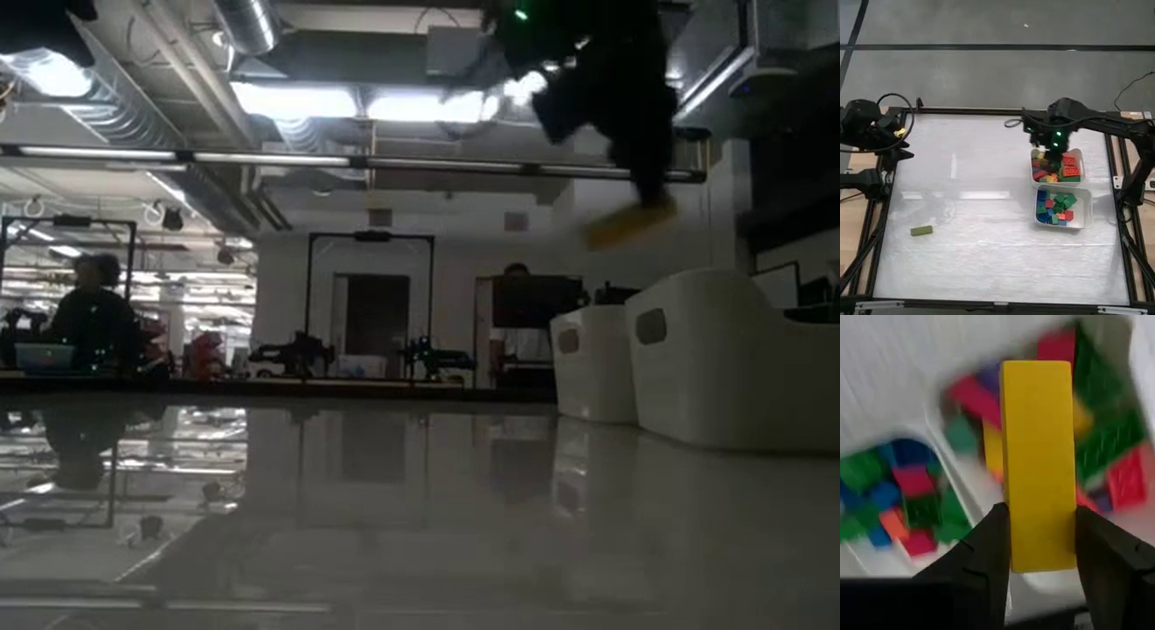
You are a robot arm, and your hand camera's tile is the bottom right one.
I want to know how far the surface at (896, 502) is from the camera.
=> Roughly 277 mm from the viewpoint.
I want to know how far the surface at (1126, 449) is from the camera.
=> Roughly 218 mm from the viewpoint.
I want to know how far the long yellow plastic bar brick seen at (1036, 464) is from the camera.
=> Roughly 98 mm from the viewpoint.
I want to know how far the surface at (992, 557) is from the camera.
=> Roughly 70 mm from the viewpoint.
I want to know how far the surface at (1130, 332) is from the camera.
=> Roughly 164 mm from the viewpoint.
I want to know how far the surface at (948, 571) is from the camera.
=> Roughly 61 mm from the viewpoint.
